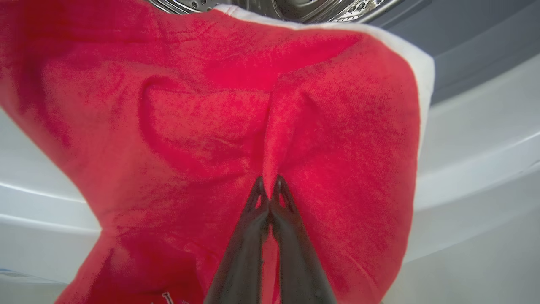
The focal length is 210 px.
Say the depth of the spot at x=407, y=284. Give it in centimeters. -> 34.8 centimeters
